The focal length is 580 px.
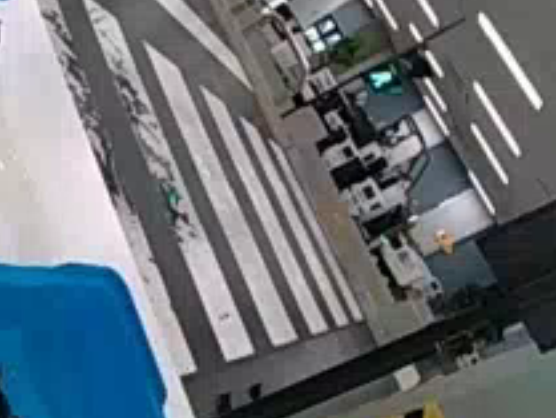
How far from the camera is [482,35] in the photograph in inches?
265.70

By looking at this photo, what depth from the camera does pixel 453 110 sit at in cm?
909.0

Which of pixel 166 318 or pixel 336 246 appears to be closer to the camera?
pixel 166 318

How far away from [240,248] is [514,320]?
2258mm

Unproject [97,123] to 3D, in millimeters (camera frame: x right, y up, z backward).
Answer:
(-841, 396, -2592)

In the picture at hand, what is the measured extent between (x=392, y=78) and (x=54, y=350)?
6963 mm

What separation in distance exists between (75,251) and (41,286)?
0.18 m

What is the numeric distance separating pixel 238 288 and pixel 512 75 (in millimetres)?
4774

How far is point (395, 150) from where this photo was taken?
9.24 metres

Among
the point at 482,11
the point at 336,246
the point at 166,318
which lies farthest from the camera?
the point at 336,246

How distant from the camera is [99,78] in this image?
2.90 metres

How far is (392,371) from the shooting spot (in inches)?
64.98

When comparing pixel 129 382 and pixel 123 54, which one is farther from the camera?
pixel 123 54

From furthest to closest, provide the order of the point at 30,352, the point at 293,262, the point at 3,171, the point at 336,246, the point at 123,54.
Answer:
the point at 336,246, the point at 293,262, the point at 123,54, the point at 3,171, the point at 30,352

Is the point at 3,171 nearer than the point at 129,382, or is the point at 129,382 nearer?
the point at 129,382

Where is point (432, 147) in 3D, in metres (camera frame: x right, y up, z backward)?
(2.337, 0.952, -9.242)

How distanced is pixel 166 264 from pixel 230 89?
3.61 meters

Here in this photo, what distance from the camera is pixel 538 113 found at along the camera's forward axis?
6491 millimetres

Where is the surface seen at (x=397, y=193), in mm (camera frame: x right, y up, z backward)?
(1835, 257, -9352)

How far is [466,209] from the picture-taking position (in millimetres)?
9445

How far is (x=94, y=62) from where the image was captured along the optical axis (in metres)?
2.92

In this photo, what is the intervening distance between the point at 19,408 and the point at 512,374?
7.050ft

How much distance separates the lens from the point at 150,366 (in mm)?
477
